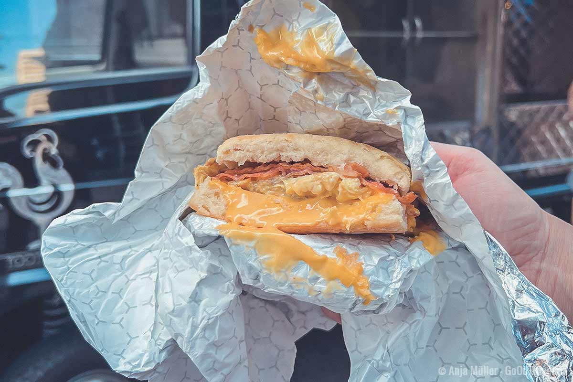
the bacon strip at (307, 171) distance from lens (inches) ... 12
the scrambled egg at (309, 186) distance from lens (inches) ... 12
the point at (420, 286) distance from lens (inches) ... 12
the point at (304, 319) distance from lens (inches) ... 15
